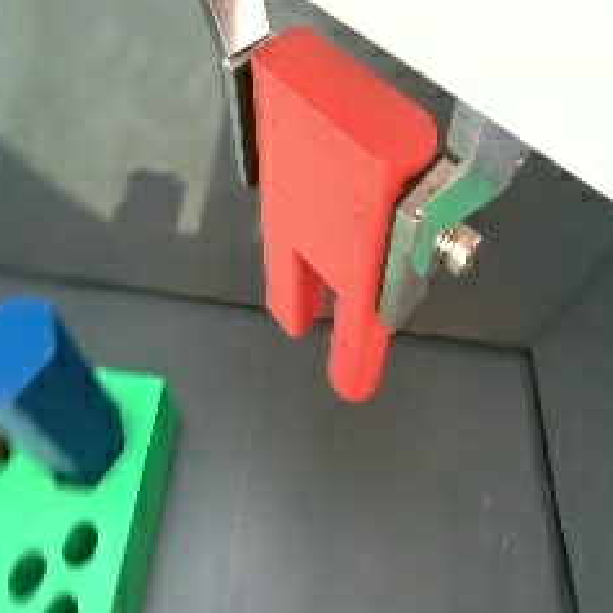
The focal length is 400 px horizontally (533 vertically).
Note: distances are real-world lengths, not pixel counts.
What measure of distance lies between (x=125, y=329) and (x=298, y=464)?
0.192 meters

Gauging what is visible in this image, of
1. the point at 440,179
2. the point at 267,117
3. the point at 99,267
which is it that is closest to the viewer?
the point at 440,179

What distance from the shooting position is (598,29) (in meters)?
0.057

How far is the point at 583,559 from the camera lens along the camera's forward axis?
0.951 feet

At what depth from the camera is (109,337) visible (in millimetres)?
380

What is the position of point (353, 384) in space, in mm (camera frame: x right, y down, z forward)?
(20, 25, 172)

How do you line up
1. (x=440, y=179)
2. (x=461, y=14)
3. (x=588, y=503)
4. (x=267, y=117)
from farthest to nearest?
(x=588, y=503) → (x=267, y=117) → (x=440, y=179) → (x=461, y=14)

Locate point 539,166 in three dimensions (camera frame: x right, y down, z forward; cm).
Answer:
(20.1, -9.0, 34.6)

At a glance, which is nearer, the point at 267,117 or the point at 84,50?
the point at 267,117

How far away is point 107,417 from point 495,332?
12.98 inches

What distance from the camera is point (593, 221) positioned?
34.9cm

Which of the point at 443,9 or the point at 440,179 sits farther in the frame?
the point at 440,179

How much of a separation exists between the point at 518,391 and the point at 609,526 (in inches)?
4.03

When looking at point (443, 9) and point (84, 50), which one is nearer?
point (443, 9)

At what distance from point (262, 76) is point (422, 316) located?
0.947 feet

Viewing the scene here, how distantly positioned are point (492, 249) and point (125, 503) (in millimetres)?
333

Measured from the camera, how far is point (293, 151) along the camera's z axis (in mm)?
128

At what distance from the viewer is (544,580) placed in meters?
0.300

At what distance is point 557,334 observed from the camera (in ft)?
1.187

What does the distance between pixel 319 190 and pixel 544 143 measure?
70 millimetres

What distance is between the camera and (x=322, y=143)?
0.117 m

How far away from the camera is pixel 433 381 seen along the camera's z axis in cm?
36.9

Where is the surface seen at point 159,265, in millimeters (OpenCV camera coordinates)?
(-143, -30, 390)
